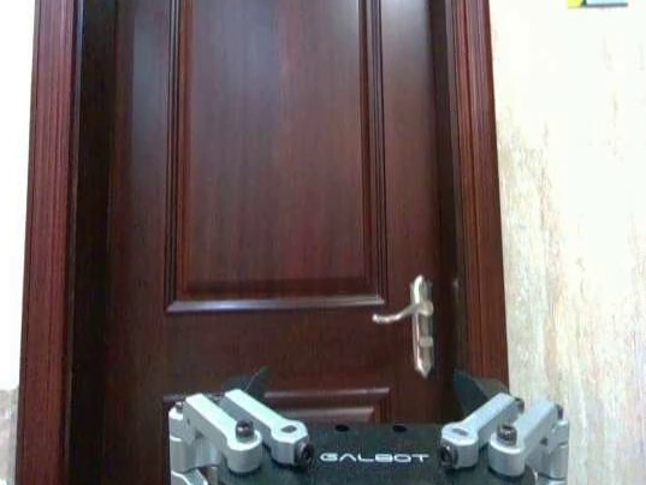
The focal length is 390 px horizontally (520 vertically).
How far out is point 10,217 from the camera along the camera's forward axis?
729 mm

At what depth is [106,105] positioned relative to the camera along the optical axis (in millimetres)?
822

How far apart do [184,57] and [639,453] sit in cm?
103.5

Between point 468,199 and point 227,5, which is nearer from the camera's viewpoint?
point 468,199

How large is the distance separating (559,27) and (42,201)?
38.64 inches

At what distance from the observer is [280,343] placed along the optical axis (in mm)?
788

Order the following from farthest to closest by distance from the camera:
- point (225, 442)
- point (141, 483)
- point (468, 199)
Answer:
point (141, 483), point (468, 199), point (225, 442)

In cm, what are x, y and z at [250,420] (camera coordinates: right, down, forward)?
(-2.6, 4.9, 14.6)

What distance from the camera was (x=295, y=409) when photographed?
0.777 m

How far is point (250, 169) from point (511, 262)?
0.527m

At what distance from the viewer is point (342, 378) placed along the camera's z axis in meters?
0.777

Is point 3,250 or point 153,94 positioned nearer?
point 3,250

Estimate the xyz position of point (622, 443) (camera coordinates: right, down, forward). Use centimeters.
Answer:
(52.0, 26.2, 64.7)

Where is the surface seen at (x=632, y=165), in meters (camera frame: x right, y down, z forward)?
(0.570, -0.107, 0.692)

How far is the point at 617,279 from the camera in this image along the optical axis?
0.674 m

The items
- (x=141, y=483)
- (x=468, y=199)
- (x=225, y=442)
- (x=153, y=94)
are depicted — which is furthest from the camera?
(x=153, y=94)

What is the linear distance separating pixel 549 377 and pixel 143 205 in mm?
814

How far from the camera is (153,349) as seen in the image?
79.4 cm

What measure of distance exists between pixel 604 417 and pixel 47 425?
3.137 feet

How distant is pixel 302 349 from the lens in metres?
0.785

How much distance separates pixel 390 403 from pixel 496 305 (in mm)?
252

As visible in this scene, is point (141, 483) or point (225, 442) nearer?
point (225, 442)

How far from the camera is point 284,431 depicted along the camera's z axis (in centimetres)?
13.7
